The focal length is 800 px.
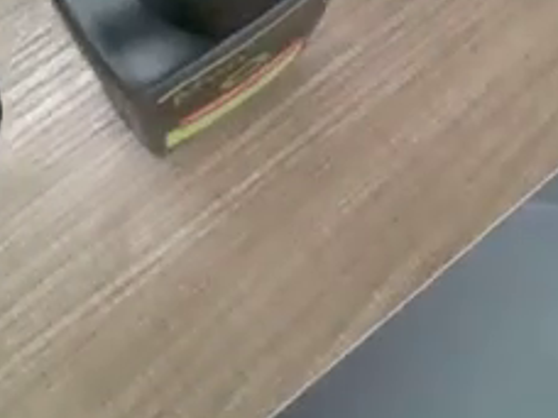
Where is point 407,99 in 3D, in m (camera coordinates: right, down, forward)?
(0.045, -0.039, 0.283)

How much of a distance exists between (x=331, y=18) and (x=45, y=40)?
0.10 meters

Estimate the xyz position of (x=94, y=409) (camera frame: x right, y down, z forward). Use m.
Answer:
(-0.061, 0.065, 0.267)

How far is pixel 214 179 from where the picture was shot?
272 millimetres

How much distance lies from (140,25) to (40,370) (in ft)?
0.46

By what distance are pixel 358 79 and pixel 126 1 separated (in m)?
0.13

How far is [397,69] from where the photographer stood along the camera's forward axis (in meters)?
0.28

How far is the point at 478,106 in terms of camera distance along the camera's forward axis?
28.4cm

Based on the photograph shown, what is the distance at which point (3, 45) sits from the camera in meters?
0.27

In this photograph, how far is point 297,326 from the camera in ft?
0.89

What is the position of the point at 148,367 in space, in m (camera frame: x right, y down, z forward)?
(-0.043, 0.052, 0.268)

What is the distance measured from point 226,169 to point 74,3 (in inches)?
4.45

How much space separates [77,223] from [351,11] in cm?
12.2

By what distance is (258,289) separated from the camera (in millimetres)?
270

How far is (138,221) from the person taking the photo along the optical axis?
0.27 m

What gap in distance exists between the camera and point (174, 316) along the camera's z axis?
0.27m

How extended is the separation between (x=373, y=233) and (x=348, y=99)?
48mm

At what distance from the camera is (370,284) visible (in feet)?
0.90
